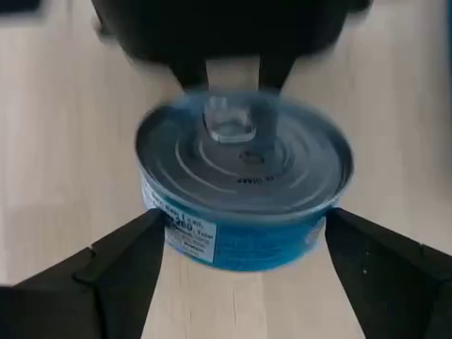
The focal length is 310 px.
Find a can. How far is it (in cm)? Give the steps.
Location: (245, 156)
Edge pixels: (142, 181), (348, 181)
Apparent span = 348 - 142 = 206 px
True span ≈ 7.1 cm
Depth = focal length * true span / apparent span = 310 * 7.1 / 206 = 10.7 cm
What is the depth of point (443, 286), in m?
0.057
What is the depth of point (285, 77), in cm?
14.5
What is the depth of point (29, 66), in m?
0.173
